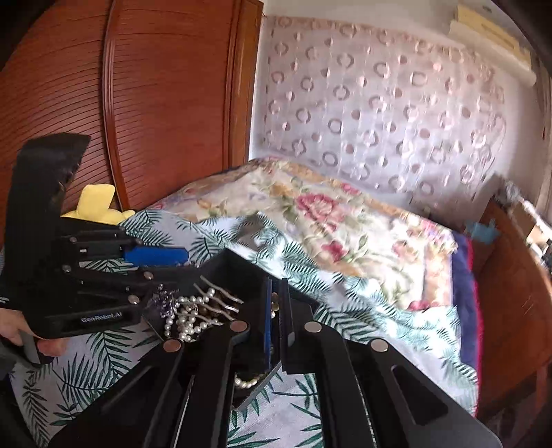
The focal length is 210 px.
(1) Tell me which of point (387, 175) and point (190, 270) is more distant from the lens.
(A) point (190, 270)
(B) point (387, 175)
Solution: B
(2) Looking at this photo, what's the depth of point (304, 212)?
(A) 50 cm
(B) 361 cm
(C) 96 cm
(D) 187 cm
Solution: C
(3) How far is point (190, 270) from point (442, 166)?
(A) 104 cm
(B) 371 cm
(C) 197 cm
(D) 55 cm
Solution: C
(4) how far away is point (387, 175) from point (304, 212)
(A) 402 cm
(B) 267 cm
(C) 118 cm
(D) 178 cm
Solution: C
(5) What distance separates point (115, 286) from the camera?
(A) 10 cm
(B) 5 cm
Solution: A
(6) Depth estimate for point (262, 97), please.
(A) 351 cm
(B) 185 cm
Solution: B
